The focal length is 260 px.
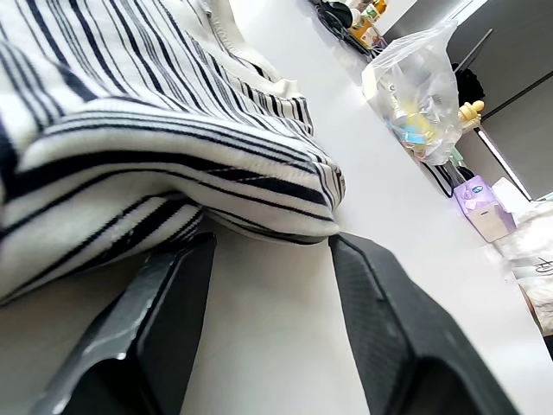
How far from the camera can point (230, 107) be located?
0.438ft

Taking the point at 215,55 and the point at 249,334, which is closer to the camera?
the point at 249,334

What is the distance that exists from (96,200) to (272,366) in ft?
0.27

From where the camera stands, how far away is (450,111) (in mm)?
491

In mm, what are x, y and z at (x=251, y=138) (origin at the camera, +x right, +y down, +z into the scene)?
(-7, -25, 78)

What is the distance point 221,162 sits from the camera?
2.82 inches

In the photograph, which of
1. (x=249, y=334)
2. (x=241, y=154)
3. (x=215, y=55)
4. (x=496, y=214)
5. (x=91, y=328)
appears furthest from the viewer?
(x=496, y=214)

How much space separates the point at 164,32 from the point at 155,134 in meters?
0.10

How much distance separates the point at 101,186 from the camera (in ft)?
0.20

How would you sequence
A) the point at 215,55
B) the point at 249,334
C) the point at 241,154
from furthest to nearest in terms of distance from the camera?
the point at 215,55
the point at 249,334
the point at 241,154

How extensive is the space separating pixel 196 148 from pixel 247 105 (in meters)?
0.10

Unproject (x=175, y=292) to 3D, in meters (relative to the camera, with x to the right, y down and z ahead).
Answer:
(-0.024, 0.017, 0.064)

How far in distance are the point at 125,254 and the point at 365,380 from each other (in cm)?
7.1

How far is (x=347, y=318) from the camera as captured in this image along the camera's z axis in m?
0.08

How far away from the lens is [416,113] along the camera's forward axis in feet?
1.57

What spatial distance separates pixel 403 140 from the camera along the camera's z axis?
1.618ft

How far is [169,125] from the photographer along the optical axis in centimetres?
6.4

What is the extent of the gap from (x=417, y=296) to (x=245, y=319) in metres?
0.06

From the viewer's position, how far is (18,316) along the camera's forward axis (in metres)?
0.07

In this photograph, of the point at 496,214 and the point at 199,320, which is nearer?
the point at 199,320

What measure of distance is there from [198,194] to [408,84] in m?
0.53

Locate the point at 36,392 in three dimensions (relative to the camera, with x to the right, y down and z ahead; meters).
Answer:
(-0.059, 0.041, 0.063)

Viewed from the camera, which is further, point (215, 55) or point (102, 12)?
point (215, 55)
